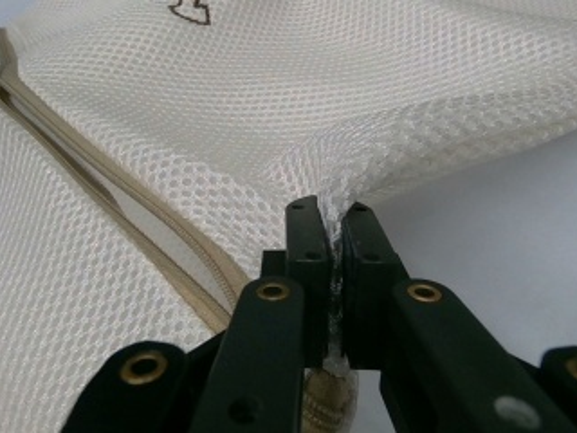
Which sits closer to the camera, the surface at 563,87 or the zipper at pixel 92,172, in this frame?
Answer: surface at 563,87
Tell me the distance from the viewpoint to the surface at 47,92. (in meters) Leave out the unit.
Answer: 0.189
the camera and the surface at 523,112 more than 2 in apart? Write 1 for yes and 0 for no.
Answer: 1
